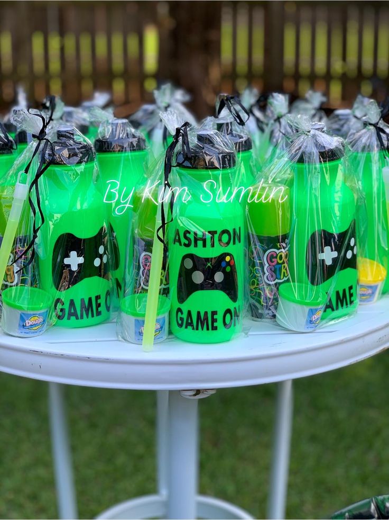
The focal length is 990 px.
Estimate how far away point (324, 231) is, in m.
0.925
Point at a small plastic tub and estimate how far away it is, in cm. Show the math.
Location: (299, 307)
Edges: (279, 288), (318, 324)
Apparent size = sqrt((318 - 279)^2 + (324 - 288)^2) = 53 px
Actual size ≈ 5.0 cm
Depth = focal length * actual size / apparent size = 990 * 5.0 / 53 = 93.4 cm
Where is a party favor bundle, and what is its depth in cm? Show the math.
Location: (303, 234)
Edges: (297, 329), (308, 118)
Apparent size = sqrt((308 - 297)^2 + (329 - 118)^2) = 211 px
Actual size ≈ 20.0 cm
Depth = focal length * actual size / apparent size = 990 * 20.0 / 211 = 93.8 cm
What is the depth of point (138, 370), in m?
0.874
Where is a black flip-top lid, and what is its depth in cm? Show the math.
Location: (209, 153)
Edges: (176, 158), (233, 151)
Apparent size = sqrt((233 - 176)^2 + (158 - 151)^2) = 57 px
Actual size ≈ 5.2 cm
Depth = focal length * actual size / apparent size = 990 * 5.2 / 57 = 90.3 cm
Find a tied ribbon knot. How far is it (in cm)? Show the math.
Location: (36, 180)
Edges: (25, 267), (48, 96)
Apparent size = sqrt((48 - 25)^2 + (267 - 96)^2) = 173 px
Actual size ≈ 15.9 cm
Depth = focal length * actual size / apparent size = 990 * 15.9 / 173 = 91.0 cm
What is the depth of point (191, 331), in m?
0.905
